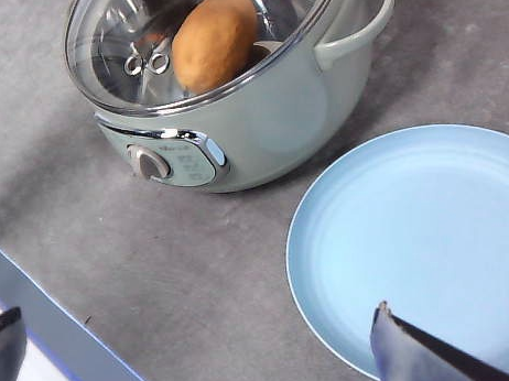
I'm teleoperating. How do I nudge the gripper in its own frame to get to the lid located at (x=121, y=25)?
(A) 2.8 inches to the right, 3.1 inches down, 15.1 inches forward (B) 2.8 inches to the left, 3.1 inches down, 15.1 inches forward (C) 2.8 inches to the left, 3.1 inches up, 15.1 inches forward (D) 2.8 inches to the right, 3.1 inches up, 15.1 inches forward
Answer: C
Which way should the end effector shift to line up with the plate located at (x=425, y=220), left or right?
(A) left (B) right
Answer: B
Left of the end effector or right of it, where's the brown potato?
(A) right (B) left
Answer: A
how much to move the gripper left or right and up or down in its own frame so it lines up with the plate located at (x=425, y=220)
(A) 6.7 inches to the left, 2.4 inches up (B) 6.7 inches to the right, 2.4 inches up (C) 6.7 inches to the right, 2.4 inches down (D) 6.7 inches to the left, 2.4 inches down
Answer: C
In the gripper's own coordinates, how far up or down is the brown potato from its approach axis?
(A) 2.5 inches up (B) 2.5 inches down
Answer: A
